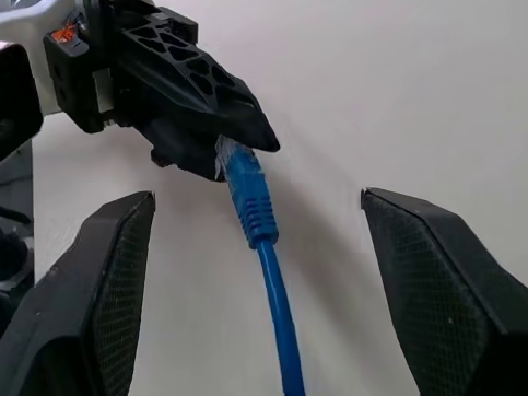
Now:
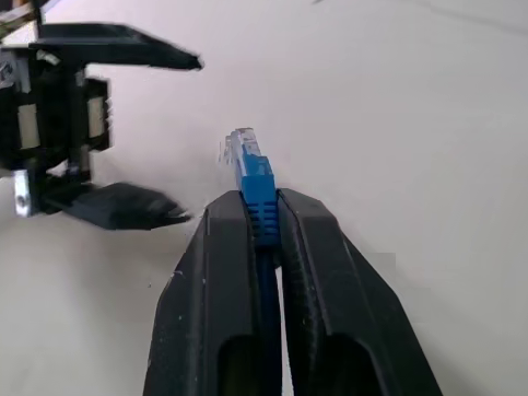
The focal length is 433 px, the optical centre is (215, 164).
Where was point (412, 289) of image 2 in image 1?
hidden
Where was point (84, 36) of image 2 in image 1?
moved
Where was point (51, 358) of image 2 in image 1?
hidden
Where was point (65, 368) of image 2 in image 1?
hidden
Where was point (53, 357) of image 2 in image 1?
hidden
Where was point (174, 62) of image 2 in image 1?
moved
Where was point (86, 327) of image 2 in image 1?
hidden
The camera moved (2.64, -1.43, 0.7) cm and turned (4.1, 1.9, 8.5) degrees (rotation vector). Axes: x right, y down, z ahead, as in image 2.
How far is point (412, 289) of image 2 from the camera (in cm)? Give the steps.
Match in image 1: hidden, so can't triangulate
Depth by eye ≈ 17.1 cm
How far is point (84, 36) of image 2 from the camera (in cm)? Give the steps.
Match in image 1: it moved, so can't triangulate
Depth by eye ≈ 18.5 cm
